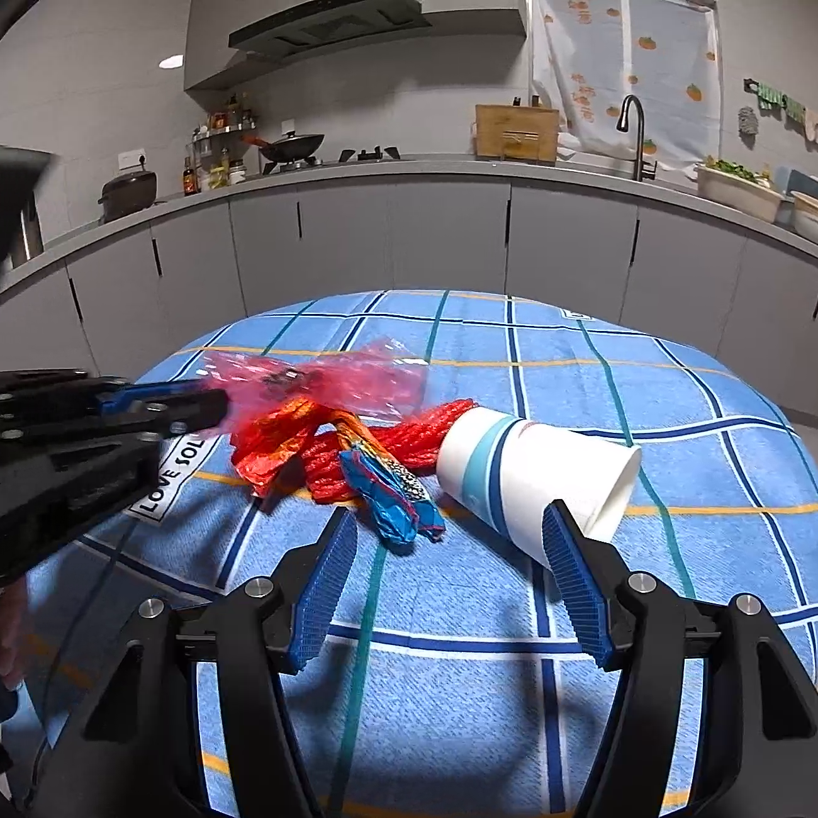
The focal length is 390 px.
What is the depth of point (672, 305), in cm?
116.5
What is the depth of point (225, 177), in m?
1.424
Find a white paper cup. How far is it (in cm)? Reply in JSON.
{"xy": [504, 467], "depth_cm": 17.0}
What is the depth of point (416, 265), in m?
1.367
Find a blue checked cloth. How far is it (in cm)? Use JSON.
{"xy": [483, 711], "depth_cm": 12.0}
